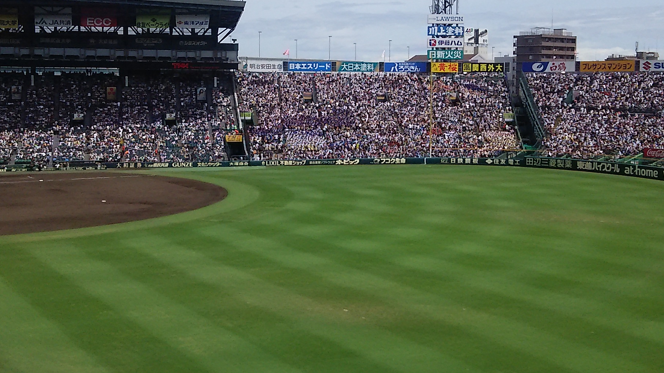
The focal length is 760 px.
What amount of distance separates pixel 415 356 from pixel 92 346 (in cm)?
881

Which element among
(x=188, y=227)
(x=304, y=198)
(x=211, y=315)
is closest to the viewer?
(x=211, y=315)

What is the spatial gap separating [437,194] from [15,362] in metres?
34.6

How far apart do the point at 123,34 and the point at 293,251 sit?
50.9 m

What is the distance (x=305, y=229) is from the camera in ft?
125

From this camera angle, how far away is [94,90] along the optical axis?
3110 inches

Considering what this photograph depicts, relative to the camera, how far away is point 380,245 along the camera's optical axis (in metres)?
34.2

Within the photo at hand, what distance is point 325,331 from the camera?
2259 centimetres

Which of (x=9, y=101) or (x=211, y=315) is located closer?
(x=211, y=315)

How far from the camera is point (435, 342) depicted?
21661 mm

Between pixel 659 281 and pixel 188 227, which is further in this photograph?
pixel 188 227

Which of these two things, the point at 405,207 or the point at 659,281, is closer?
the point at 659,281

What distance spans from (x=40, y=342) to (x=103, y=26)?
58.4 meters

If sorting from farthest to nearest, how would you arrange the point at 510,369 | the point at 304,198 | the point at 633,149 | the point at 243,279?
the point at 633,149, the point at 304,198, the point at 243,279, the point at 510,369

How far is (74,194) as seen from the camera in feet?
165

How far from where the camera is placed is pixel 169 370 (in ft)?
64.2

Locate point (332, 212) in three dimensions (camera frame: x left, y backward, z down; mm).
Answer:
(-1, -43380, 1439)

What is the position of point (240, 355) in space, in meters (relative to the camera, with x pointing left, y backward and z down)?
(2.44, -20.65, 4.50)

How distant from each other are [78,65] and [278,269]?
178 feet

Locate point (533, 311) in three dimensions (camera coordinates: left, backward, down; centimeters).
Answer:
(-640, -2446, 395)

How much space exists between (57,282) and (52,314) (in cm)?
390

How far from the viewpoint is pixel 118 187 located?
54.7 metres

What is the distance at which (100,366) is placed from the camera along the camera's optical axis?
1973 centimetres
